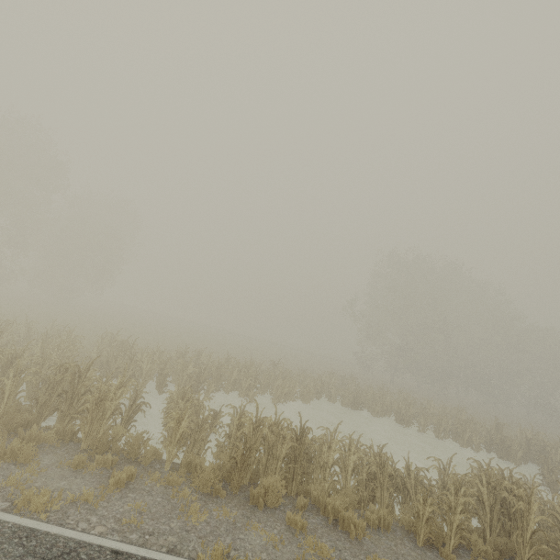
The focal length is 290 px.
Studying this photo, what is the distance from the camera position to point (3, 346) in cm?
1177

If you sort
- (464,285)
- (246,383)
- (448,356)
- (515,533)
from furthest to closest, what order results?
(464,285)
(448,356)
(246,383)
(515,533)

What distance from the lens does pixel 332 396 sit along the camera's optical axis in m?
21.1

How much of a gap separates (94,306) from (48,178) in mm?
23107

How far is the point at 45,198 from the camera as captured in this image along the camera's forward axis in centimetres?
3090

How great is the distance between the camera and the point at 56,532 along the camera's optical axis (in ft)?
15.5

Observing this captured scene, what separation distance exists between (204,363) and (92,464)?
10612 mm

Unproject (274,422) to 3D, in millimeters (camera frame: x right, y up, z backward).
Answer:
(-182, -4171, -8622)

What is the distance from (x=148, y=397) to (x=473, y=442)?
1858 centimetres

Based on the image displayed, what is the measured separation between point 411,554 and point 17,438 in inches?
374

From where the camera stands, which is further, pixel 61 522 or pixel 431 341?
pixel 431 341

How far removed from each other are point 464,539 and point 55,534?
907 cm

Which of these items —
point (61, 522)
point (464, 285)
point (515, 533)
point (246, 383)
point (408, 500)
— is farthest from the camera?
point (464, 285)

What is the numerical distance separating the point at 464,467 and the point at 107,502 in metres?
17.6

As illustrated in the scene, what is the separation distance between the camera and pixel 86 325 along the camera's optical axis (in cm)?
2529

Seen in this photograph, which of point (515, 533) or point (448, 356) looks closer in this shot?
point (515, 533)

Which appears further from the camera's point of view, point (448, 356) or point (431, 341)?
point (448, 356)

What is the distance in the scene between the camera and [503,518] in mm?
7666

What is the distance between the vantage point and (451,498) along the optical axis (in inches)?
300
